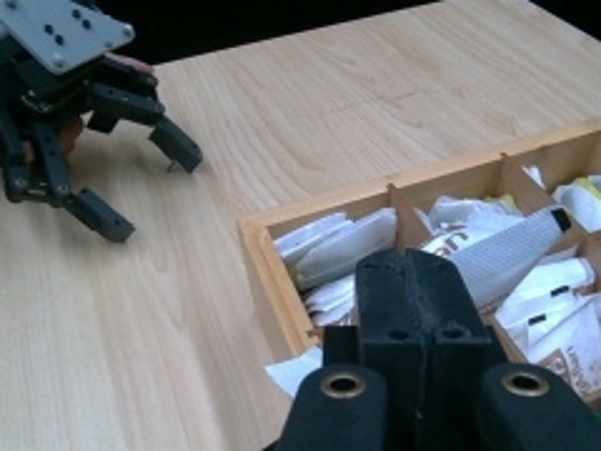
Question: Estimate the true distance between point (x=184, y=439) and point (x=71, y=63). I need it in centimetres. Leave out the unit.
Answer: 21.3

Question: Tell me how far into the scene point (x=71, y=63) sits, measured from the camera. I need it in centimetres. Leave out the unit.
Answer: 32.1

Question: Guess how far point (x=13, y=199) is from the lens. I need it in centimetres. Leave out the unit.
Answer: 34.2

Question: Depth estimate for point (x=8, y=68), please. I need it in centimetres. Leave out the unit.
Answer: 34.6

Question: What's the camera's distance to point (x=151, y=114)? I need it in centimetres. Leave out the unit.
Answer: 40.3

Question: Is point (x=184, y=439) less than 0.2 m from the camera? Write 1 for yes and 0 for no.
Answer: 0

